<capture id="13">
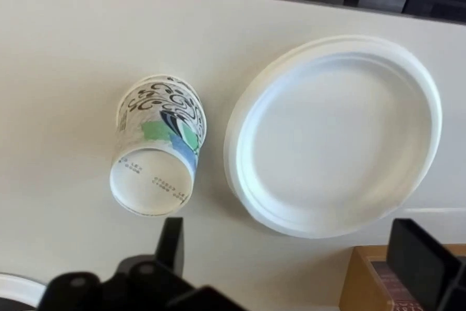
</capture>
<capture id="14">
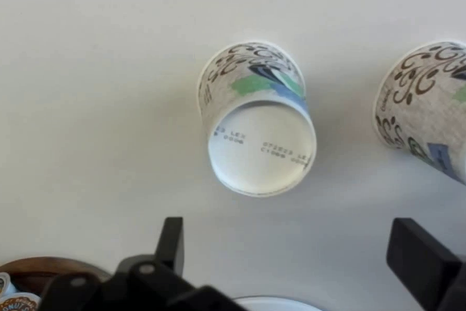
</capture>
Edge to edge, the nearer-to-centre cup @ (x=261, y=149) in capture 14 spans 2.2 in.
